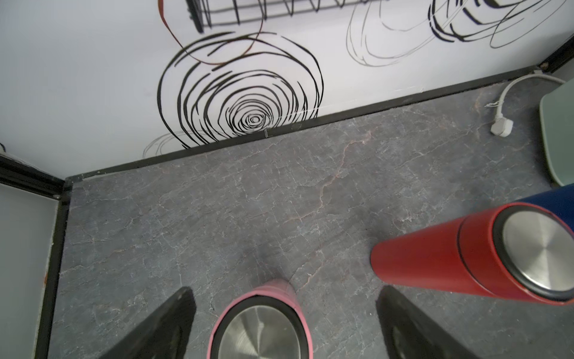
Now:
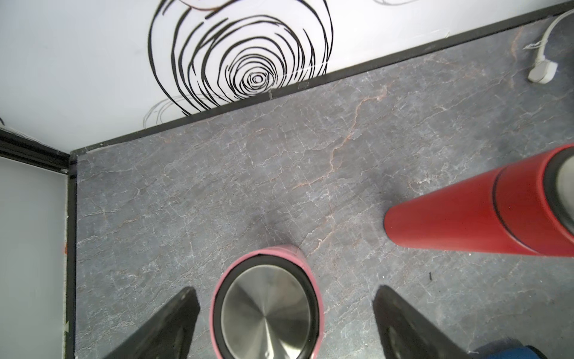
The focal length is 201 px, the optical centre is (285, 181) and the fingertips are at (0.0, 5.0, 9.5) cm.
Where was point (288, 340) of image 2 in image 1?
out of view
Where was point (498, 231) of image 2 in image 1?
[464, 274]
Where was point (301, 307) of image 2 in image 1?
[292, 347]
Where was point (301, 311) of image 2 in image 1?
[292, 351]
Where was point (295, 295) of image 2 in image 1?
[288, 336]
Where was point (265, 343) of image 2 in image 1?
out of view
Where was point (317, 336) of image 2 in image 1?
out of view
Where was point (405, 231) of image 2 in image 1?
[389, 268]
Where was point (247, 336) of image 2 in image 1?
out of view
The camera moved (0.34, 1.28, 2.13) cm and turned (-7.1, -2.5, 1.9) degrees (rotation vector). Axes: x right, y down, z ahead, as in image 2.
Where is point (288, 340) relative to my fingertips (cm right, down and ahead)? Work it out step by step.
Match in image 1: out of view, so can't triangulate
Estimated depth ≈ 10.5 cm
Right of the camera ≈ 0.2 cm
Down from the camera ≈ 7.8 cm
From the fingertips = (right, down, depth) − fingertips = (0.2, 7.8, 10.5) − (0.0, 5.0, 9.5) = (0.2, 2.8, 1.0) cm
Between the fingers? no
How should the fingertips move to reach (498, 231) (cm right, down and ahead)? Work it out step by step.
Match in image 1: (464, 274)
Lens distortion: small
Corrected for the turn = (464, 274) rotated by (7.1, 2.5, -1.9) degrees = (474, 242)
Parallax in x = 474 − 498 = -24 px
Pixels from centre = 474 − 285 = 189 px
Depth = (focal length × move right − pixels from centre × move ahead) ÷ parallax = (201 × 0.34 − 189 × 2.13) ÷ (-24) = (68.34 − 402.57) ÷ (-24) = -334.23 ÷ (-24) = 13.9 cm
Right of the camera ≈ 14.9 cm
Down from the camera ≈ 3.3 cm
From the fingertips = (right, down, depth) − fingertips = (14.9, 3.3, 13.9) − (0.0, 5.0, 9.5) = (14.9, -1.7, 4.4) cm
Between the fingers? no
